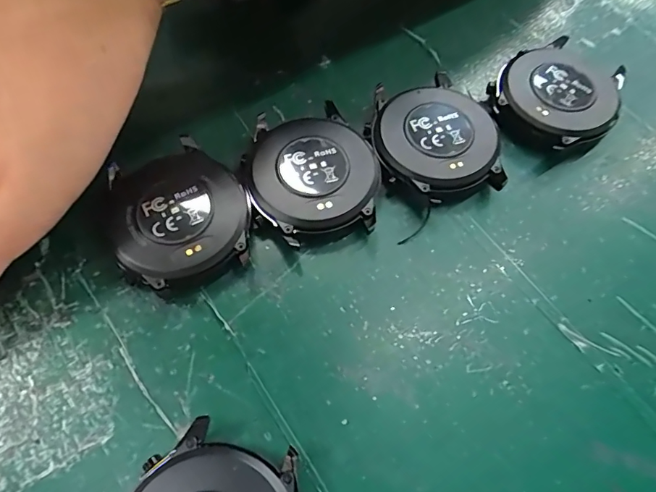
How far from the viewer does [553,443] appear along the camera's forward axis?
0.124m

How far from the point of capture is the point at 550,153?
0.160 m

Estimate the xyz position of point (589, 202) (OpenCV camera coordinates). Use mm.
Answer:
(92, -15, 157)

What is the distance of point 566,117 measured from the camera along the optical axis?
0.160 m

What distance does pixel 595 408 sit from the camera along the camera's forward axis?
127 millimetres

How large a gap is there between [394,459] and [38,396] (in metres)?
0.101

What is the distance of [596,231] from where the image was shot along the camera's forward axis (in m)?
0.152

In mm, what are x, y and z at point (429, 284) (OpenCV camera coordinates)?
(32, 12, 143)

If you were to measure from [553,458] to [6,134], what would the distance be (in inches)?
6.53

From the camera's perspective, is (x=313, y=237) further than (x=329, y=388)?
Yes

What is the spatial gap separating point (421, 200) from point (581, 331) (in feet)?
0.209

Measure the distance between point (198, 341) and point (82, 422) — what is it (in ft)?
0.121

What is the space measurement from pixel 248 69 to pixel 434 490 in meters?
0.160

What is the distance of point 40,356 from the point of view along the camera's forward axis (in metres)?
0.131

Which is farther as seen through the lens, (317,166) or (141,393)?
(317,166)

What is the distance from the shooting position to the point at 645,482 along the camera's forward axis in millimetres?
121

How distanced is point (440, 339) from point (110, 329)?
100 millimetres

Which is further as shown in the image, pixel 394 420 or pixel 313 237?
pixel 313 237

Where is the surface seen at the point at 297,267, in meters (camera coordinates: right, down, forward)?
(-0.010, 0.007, 0.145)

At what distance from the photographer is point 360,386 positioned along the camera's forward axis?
0.129m

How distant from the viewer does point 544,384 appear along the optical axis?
130 millimetres
